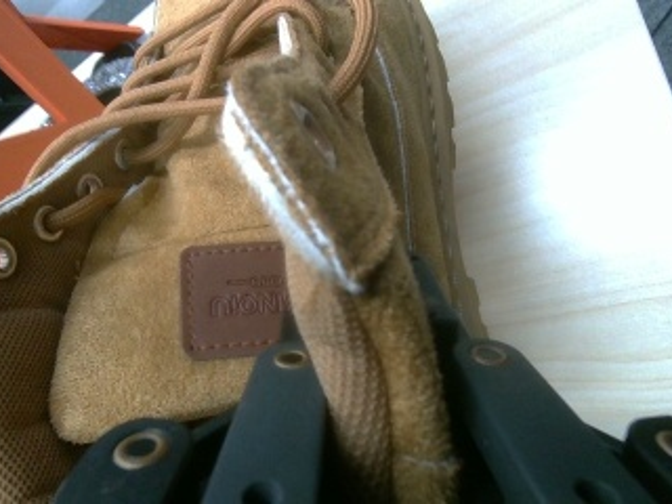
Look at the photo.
- excess range of the boot at pixel (192, 274) relative to the spot at pixel (349, 337): 39 mm
- excess range of the spot at pixel (597, 368) relative to the spot at pixel (332, 431): 144 mm
- excess range of the spot at pixel (519, 47) relative to the spot at pixel (171, 299): 124 mm
- excess range of the spot at pixel (479, 28) relative to the spot at pixel (236, 423): 177 mm
